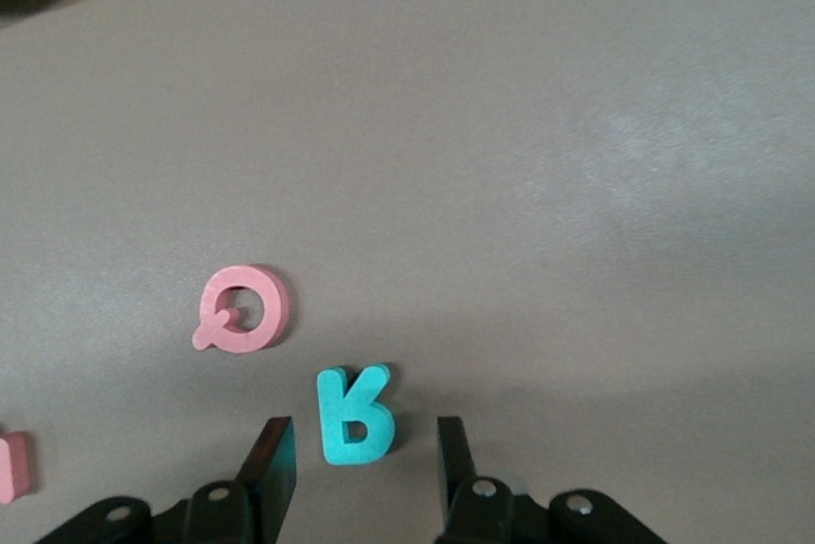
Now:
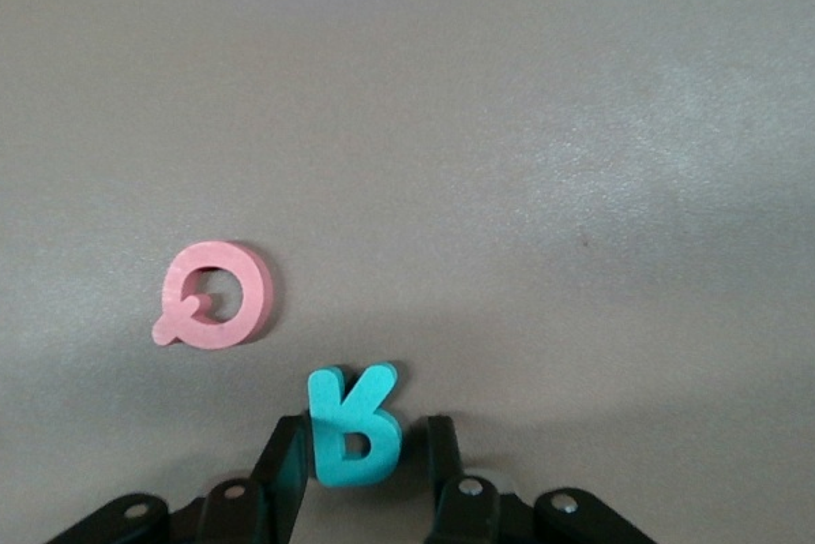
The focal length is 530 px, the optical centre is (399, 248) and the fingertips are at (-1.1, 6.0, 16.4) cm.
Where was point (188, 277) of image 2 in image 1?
[220, 294]
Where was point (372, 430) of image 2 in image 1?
[368, 419]
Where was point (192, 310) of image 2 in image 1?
[224, 321]
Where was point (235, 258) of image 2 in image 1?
[257, 279]
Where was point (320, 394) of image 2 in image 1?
[327, 390]
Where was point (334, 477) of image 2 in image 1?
[338, 457]
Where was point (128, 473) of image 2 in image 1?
[174, 453]
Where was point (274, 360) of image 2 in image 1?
[290, 362]
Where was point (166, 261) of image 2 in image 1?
[203, 281]
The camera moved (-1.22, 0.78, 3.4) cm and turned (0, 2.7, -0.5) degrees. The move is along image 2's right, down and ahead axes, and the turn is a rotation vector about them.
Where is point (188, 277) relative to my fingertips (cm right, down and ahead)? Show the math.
Match in image 1: (220, 294)
Lens distortion: small
Without the rotation = (220, 294) rotated by (0, -2.7, 0.5) degrees = (191, 293)
Parallax in y = 293 - 277 = 16 px
Pixels from centre = 293 - 248 = 45 px
Depth = (focal length * move down - pixels from centre * move ahead) / parallax = (530 * 0.78 - 45 * 3.4) / 16 = (413.4 - 153) / 16 = 260.4 / 16 = 16.3 cm
Right of the camera = (x - centre x) * depth / focal length = (188 - 399) * 16.3 / 530 = -6.5 cm
Down from the camera = (y - centre y) * depth / focal length = (277 - 248) * 16.3 / 530 = 0.9 cm
From the fingertips = (right, down, depth) - fingertips = (-6.5, 0.9, 16.3) - (-1.1, 6.0, 16.4) = (-5.4, -5.1, -0.1) cm
Is that point where the fingertips would close? no
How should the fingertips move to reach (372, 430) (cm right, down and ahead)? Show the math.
Match in image 1: (368, 419)
Lens distortion: small
Without the rotation = (368, 419) rotated by (0, -2.7, 0.5) degrees = (341, 419)
Parallax in x = 341 - 372 = -31 px
Pixels from centre = 341 - 399 = -58 px
Depth = (focal length * move right - pixels from centre * move ahead) / parallax = (530 * (-1.22) - (-58) * 3.4) / (-31) = (-646.6 - (-197.2)) / (-31) = -449.4 / (-31) = 14.5 cm
Right of the camera = (x - centre x) * depth / focal length = (372 - 399) * 14.5 / 530 = -0.7 cm
Down from the camera = (y - centre y) * depth / focal length = (430 - 248) * 14.5 / 530 = 5.0 cm
From the fingertips = (right, down, depth) - fingertips = (-0.7, 5.0, 14.5) - (-1.1, 6.0, 16.4) = (0.4, -1.0, -1.9) cm
Is that point where the fingertips would close? maybe
